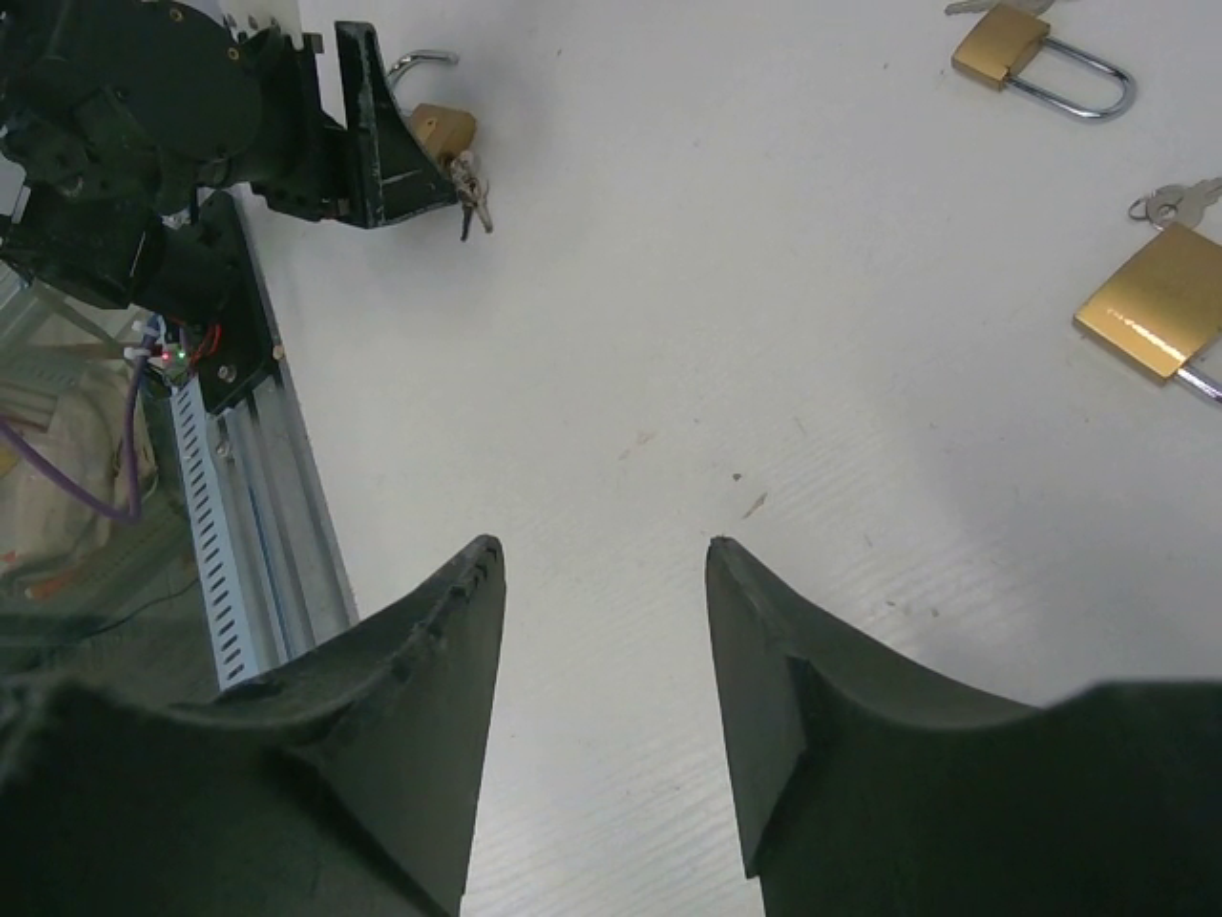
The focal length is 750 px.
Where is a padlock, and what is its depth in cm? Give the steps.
Location: (1007, 39)
Edge pixels: (972, 31), (1127, 109)
Size in pixels = √((1127 − 972)² + (109 − 31)²) = 174 px
Physical size ≈ 7.3 cm
Distance = focal length × physical size / size in pixels = 750 × 7.3 / 174 = 31.5 cm
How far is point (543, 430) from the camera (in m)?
0.399
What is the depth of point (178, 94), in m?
0.285
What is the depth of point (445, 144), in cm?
47.0
